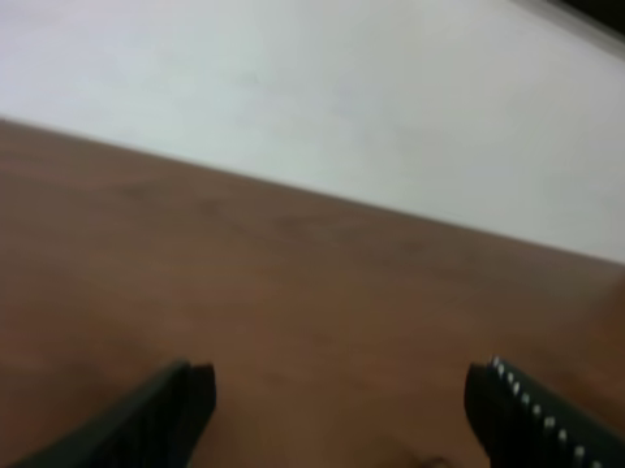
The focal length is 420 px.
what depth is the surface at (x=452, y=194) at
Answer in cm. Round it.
Approximately 75 cm.
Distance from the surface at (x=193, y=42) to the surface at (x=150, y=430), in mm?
Approximately 556 mm.
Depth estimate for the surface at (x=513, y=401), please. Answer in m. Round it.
Approximately 0.08 m.
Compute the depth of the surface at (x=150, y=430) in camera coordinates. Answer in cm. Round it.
Approximately 7 cm.
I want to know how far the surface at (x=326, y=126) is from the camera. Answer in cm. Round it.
Approximately 64 cm.
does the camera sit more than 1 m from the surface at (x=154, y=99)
No.
